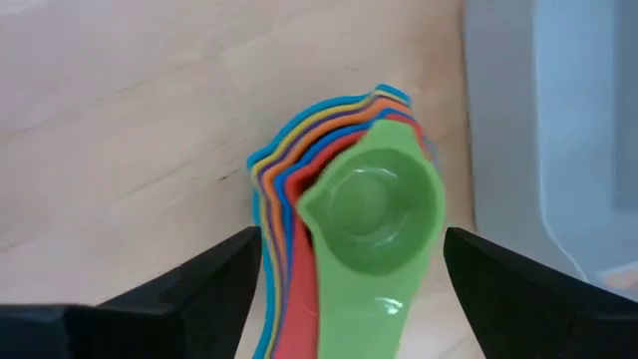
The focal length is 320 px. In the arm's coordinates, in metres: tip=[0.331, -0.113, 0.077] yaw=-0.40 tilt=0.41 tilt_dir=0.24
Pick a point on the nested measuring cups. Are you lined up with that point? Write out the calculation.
Nested measuring cups: pixel (348, 215)
Where the gripper would land: (337, 230)
Error right in the picture ≈ 0.006 m
Error up in the picture ≈ 0.005 m
Picture right, in the arm's axes = (cos(yaw), sin(yaw)) = (cos(-0.40), sin(-0.40)) = (0.921, -0.389)
Picture up, in the arm's axes = (-sin(yaw), cos(yaw)) = (0.389, 0.921)
Move = error right × picture right + error up × picture up = 0.006 × (0.921, -0.389) + 0.005 × (0.389, 0.921) = (0.007, 0.002) m
Goal = tip + move = (0.331, -0.113) + (0.007, 0.002) = (0.338, -0.111) m
Distance to move = √(0.007² + 0.002²) = 0.007 m
Lined up (within 0.02 m)? 0.007 < 0.02, so yes
